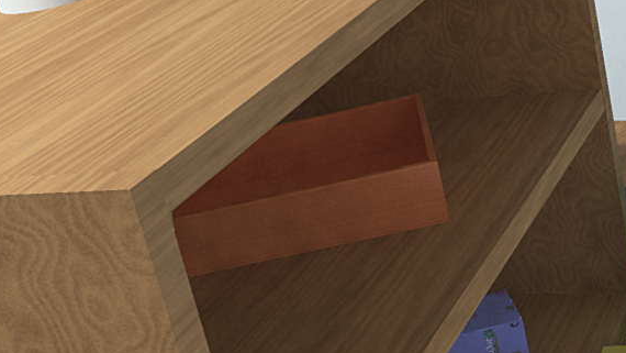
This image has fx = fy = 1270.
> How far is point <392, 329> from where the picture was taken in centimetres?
~55 cm
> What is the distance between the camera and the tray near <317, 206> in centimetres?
~64 cm
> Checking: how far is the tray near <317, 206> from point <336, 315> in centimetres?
~8 cm
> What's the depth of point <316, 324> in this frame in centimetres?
~57 cm
